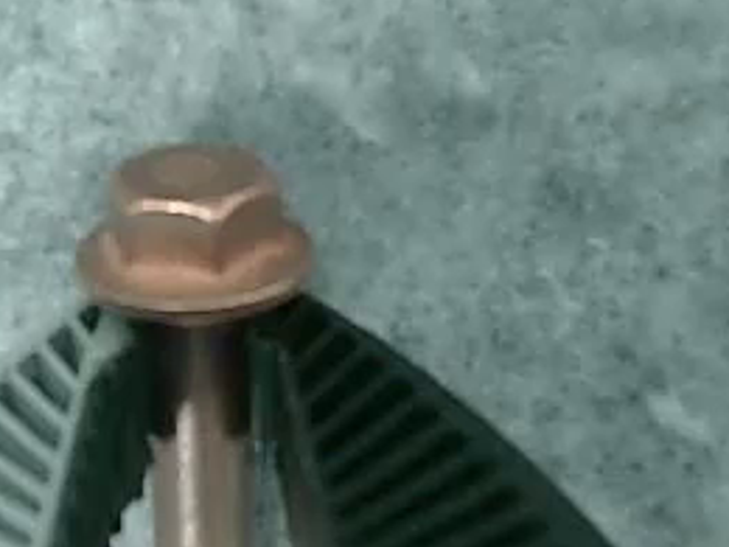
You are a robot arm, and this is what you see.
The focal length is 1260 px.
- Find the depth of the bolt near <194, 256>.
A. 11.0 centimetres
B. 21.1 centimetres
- A.
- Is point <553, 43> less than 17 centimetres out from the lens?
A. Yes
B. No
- A.
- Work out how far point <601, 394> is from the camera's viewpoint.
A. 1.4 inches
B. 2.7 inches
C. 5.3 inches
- C.
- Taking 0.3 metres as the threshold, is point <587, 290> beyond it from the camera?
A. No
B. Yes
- A.
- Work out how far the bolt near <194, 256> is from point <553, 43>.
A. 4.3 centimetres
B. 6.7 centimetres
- A.
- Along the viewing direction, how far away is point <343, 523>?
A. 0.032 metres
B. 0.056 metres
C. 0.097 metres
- C.
